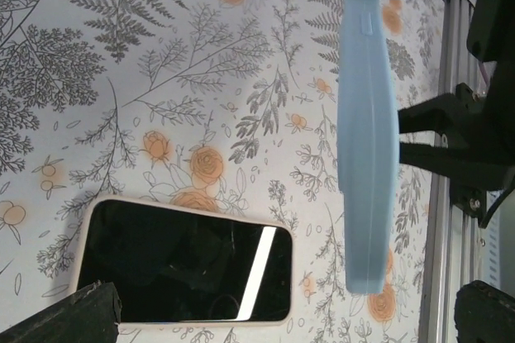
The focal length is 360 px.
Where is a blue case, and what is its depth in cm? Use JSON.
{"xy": [366, 141], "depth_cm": 9.4}
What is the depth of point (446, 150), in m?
0.175
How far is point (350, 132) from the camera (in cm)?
9.7
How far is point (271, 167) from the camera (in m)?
0.304
